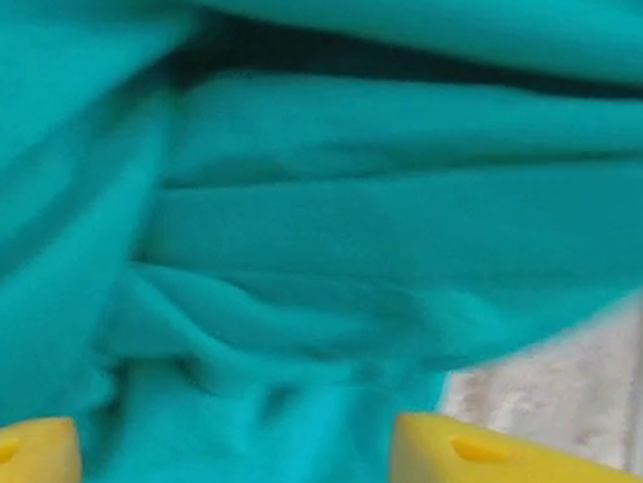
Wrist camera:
- camera to the surface at column 561, row 194 longer than camera to the surface at column 521, row 464? Return JSON.
- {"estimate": true}
- what is distance of the surface at column 513, row 386 to the camera
Answer in inches. Return JSON.
- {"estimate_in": 12.5}
- At what distance from the camera does the surface at column 486, row 390 appear in inches? Return JSON.
- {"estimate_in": 12.1}
- Can you measure the surface at column 423, row 104 to the surface at column 611, row 476 in inches? Return JSON.
- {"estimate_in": 2.2}
- What depth does the camera see the surface at column 423, row 104 at in inches? Return JSON.
- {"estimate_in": 4.5}
- How much distance lies between the surface at column 521, row 464 and the surface at column 513, row 386, point to point in inches? Return JSON.
- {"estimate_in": 9.6}
- Please tell me the depth of the surface at column 93, row 263 as seen from the camera. Answer in inches. Return JSON.
- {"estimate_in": 4.8}
